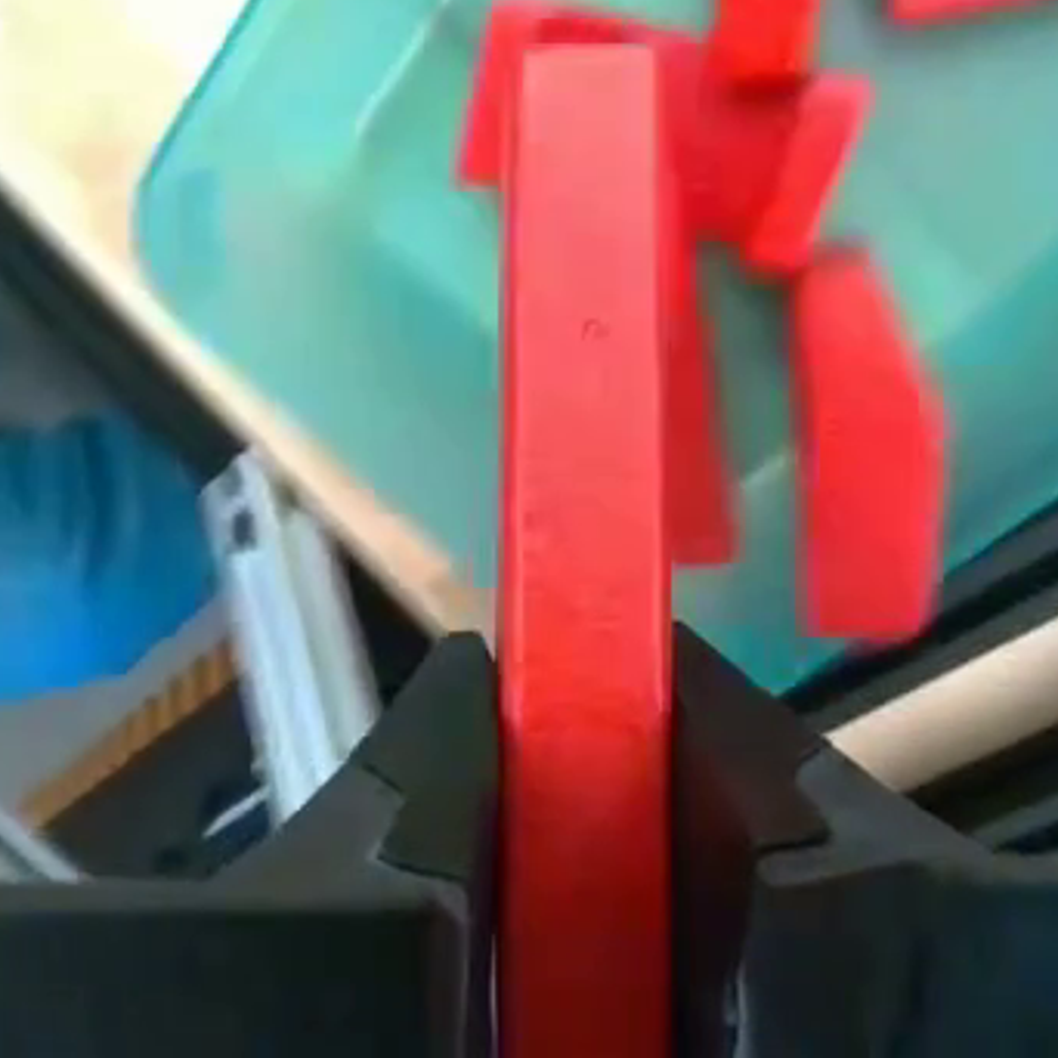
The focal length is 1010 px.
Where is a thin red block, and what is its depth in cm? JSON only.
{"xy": [592, 227], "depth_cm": 8.9}
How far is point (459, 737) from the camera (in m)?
0.079
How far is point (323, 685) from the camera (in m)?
0.217
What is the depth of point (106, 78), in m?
0.214
